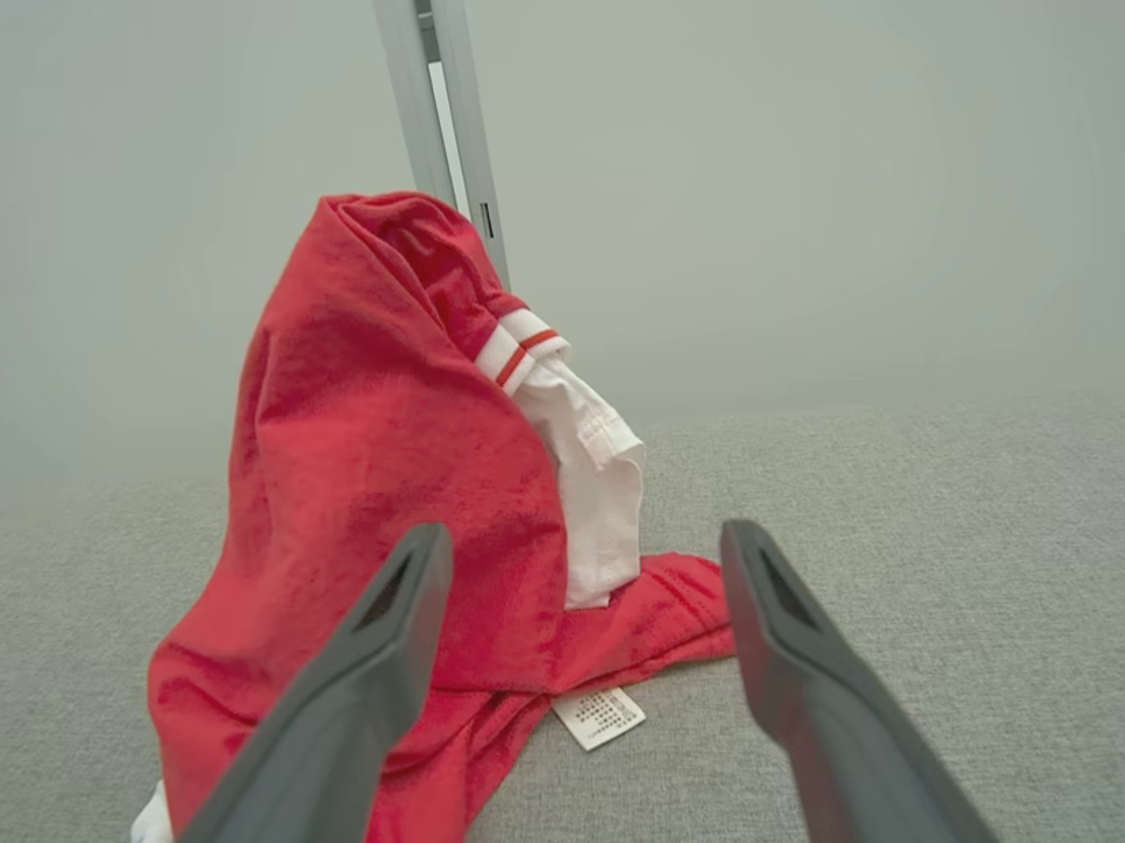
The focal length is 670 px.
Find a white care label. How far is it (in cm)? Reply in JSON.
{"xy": [598, 712], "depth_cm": 24.9}
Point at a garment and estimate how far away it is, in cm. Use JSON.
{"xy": [387, 440], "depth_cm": 20.9}
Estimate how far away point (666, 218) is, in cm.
68.8
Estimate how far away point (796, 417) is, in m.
0.47
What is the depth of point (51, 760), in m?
0.27
